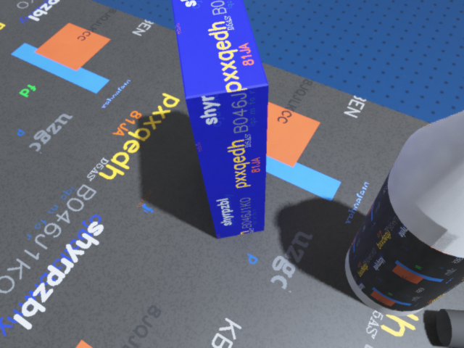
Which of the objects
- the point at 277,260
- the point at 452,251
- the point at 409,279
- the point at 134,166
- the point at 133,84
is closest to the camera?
the point at 452,251

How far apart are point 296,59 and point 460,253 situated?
1.31m

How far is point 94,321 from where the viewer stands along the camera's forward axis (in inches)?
11.84

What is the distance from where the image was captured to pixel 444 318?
27.2cm

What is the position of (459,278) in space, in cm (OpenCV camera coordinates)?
(12.4, 5.7, 21.4)

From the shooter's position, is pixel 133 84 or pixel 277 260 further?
pixel 133 84

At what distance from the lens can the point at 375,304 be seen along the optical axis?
0.28m

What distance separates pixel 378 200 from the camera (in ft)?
0.75

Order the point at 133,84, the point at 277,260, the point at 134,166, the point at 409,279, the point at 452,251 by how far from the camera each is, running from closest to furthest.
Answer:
the point at 452,251 < the point at 409,279 < the point at 277,260 < the point at 134,166 < the point at 133,84

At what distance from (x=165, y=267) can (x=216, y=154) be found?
0.14 metres

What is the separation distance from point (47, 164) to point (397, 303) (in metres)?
0.33

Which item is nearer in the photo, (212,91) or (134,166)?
(212,91)

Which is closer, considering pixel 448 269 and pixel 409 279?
pixel 448 269

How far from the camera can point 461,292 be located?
297mm

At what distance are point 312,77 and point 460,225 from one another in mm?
1247

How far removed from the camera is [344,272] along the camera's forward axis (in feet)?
1.02

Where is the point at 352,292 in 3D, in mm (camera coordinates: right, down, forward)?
(93, 91, 301)

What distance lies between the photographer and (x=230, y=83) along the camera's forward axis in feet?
0.62

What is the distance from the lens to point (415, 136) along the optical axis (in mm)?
195

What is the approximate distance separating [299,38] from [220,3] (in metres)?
1.33

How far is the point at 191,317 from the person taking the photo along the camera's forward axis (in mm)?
298

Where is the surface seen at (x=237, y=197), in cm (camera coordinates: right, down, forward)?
(0.4, 1.7, 27.6)

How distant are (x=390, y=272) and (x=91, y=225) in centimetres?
24.4
